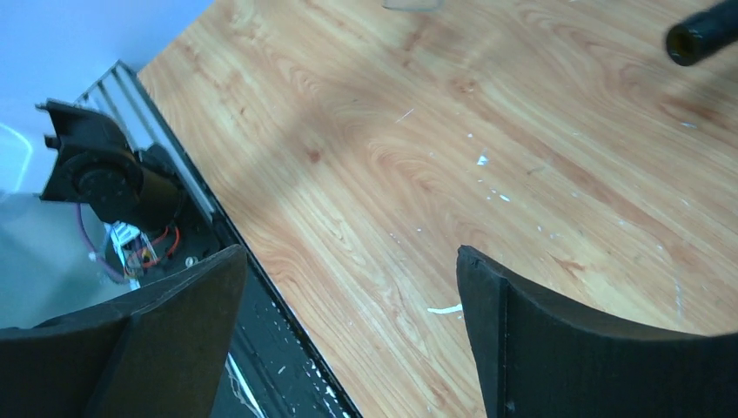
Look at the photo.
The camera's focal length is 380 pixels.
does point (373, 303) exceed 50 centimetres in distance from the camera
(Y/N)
N
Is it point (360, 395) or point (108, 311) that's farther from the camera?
point (360, 395)
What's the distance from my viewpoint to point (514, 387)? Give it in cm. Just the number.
9.2
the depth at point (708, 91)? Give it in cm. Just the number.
30.0
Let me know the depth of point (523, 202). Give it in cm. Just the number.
31.8
